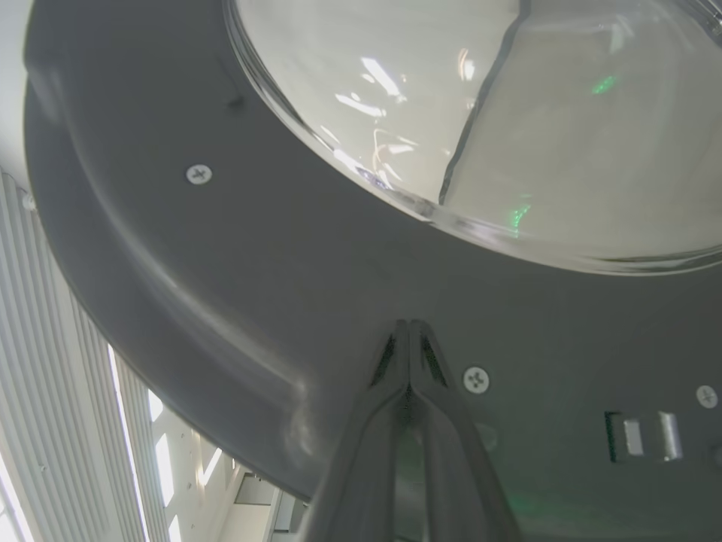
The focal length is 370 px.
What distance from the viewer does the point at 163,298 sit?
102mm

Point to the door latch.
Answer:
(644, 435)

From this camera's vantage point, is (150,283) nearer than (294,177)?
Yes

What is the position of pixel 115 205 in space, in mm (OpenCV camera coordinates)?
(-69, -18, 109)

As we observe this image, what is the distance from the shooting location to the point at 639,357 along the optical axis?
107mm

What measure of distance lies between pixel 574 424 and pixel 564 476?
14 millimetres

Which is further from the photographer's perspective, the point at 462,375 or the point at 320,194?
the point at 320,194

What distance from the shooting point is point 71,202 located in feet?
0.358

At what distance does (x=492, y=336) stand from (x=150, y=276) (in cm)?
9.7

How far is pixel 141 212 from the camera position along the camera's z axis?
110 millimetres

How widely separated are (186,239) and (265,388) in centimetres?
4.7

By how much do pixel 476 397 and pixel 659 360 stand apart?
0.209 ft

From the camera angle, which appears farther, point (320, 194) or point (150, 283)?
point (320, 194)

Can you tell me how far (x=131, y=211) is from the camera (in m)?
0.109

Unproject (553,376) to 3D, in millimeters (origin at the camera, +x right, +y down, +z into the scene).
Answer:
(55, 31, 102)

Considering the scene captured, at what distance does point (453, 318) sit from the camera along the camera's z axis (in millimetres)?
108

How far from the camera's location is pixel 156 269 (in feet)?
0.337

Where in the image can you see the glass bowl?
(558,114)

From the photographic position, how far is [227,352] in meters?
0.098
